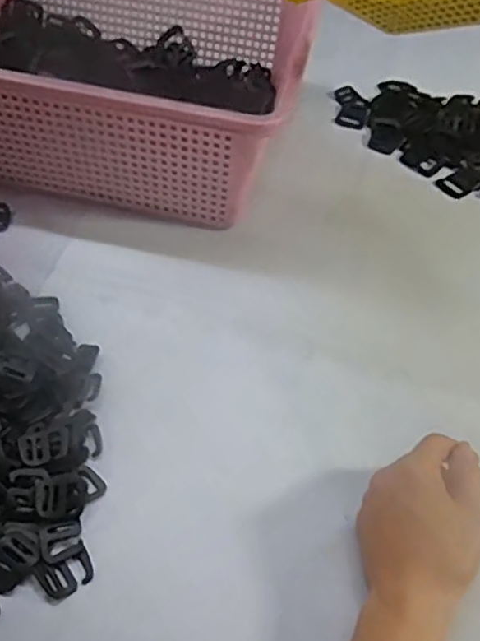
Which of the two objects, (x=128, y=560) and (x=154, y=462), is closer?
(x=128, y=560)

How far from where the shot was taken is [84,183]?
1.922 ft

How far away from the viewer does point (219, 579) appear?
1.212 ft

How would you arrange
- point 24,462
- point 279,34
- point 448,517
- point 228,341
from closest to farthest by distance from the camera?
point 448,517, point 24,462, point 228,341, point 279,34

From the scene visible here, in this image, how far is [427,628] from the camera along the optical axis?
1.026 feet

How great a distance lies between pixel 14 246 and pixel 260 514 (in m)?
0.318

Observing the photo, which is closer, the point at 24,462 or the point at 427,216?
the point at 24,462

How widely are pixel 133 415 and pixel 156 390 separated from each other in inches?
1.08

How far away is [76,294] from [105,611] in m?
0.259

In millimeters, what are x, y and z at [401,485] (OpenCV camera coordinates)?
(96, 99, 369)

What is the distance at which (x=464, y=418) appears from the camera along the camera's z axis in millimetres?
470

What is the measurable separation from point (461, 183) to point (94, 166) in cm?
38.4

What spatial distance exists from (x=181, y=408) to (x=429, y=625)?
21.9 cm

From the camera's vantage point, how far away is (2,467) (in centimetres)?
38.7

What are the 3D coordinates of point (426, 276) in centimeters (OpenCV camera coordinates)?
(16.3, -3.7, 56.1)

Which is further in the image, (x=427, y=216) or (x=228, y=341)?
(x=427, y=216)

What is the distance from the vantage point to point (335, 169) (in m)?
0.673

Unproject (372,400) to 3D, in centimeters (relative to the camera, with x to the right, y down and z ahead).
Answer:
(9.9, 6.1, 47.0)

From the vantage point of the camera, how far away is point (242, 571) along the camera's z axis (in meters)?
0.375

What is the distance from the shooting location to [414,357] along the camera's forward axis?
0.502m

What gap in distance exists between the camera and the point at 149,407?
17.70 inches

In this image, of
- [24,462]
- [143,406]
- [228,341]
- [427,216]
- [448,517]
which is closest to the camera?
[448,517]

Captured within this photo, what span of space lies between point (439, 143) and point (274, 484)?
47.6 centimetres
